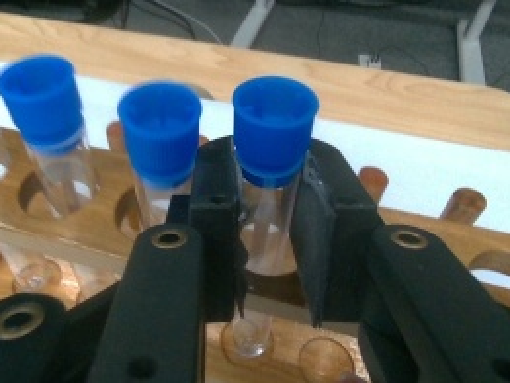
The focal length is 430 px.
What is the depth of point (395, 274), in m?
0.063
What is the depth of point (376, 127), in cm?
29.5
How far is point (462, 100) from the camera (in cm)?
31.5
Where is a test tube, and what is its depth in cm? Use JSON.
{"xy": [276, 161], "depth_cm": 7.1}
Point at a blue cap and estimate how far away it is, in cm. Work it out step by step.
Position in the image: (161, 108)
Edges: (159, 83), (159, 186)
Span in pixels = 186 − 83 = 103 px
Actual span ≈ 1.9 cm
Distance = focal length × actual span ÷ span in pixels = 430 × 1.9 ÷ 103 = 7.9 cm
